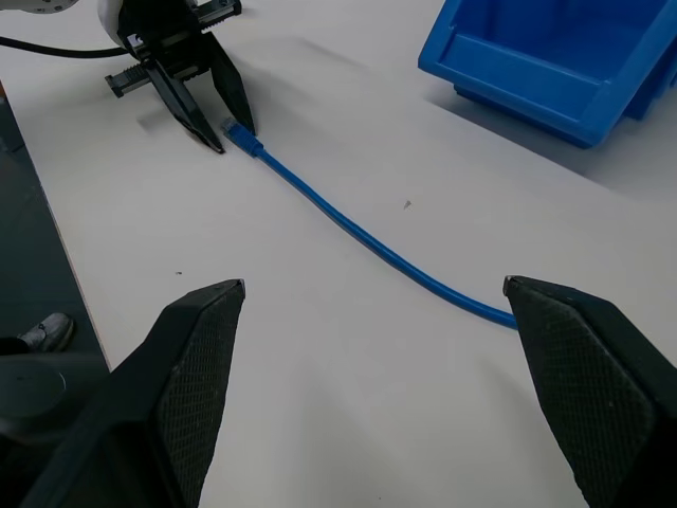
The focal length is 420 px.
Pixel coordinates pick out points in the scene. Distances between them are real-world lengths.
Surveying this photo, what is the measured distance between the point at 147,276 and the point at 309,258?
0.087 meters

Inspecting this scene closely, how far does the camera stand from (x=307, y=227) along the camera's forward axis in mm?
223

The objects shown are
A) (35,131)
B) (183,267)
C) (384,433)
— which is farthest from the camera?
(35,131)

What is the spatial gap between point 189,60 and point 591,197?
25.5 cm

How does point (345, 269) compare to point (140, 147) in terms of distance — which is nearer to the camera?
point (345, 269)

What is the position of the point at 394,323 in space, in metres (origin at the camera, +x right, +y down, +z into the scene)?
(0.027, 0.030, 0.184)

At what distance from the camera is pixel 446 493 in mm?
138

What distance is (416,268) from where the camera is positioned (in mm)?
196

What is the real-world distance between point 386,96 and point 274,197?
0.368 ft

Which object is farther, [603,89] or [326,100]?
[326,100]

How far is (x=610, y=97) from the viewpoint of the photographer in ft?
0.642

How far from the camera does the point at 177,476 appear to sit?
62mm

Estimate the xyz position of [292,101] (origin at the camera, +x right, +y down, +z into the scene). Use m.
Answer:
(-0.029, -0.109, 0.297)

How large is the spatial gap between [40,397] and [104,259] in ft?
0.681

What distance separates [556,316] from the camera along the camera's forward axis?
0.257 ft

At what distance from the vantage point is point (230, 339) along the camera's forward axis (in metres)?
0.092

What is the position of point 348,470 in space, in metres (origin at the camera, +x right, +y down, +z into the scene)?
(0.005, 0.077, 0.148)

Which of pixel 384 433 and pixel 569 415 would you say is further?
pixel 384 433

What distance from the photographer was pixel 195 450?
0.226 ft

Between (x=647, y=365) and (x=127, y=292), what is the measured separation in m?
0.216

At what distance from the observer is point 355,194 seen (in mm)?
232

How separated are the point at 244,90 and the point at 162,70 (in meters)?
0.065

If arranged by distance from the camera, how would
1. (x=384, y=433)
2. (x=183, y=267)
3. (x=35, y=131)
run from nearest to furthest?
(x=384, y=433), (x=183, y=267), (x=35, y=131)
